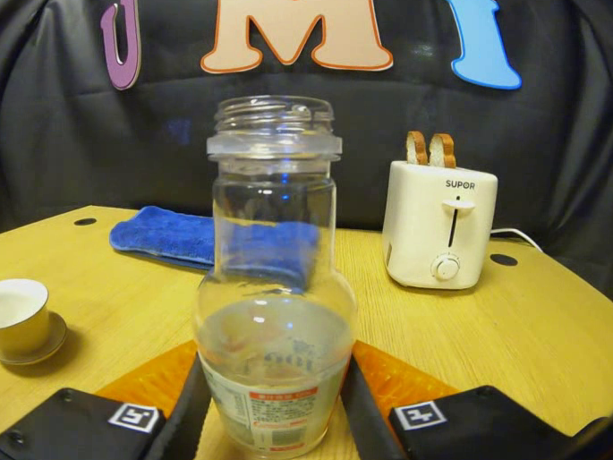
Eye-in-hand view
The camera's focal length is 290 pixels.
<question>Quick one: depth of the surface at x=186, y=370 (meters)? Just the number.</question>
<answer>0.101</answer>
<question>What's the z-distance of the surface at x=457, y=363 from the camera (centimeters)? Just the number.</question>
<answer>19.4</answer>
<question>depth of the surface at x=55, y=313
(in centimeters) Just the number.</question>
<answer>17.6</answer>
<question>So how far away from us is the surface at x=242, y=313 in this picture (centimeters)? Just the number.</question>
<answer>8.7</answer>
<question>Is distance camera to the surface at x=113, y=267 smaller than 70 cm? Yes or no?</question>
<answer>Yes.</answer>
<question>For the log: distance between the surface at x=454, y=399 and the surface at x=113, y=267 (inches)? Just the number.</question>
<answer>16.4</answer>
